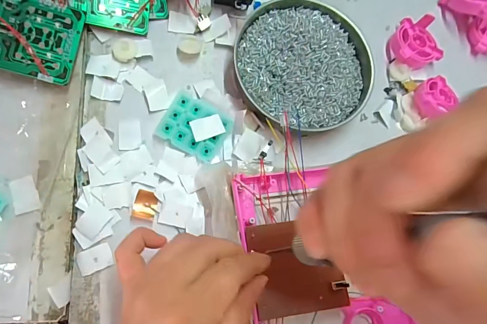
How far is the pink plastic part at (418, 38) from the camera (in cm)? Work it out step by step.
Opposite edges: (406, 17), (420, 68)
True span ≈ 5.6 cm
Apparent span = √((420 - 406)² + (68 - 17)²) = 53 px
Focal length ≈ 330 px
Depth = focal length × true span / apparent span = 330 × 5.6 / 53 = 34.9 cm
